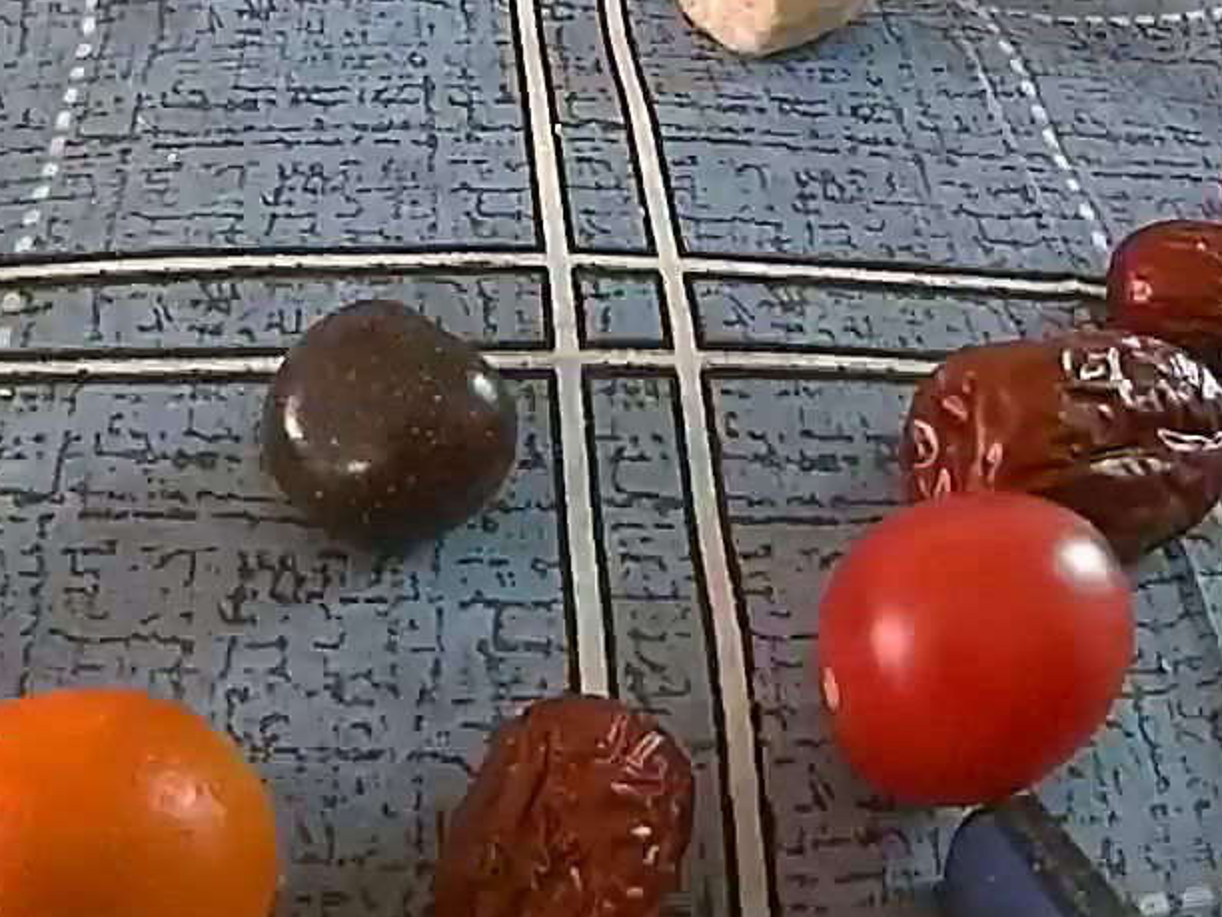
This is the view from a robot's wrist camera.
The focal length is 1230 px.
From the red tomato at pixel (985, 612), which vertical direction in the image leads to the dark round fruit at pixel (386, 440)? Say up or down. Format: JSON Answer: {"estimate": "up"}
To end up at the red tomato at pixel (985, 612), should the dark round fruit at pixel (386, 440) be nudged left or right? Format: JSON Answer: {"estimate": "right"}
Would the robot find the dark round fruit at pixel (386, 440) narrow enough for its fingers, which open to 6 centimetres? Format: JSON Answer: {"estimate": true}
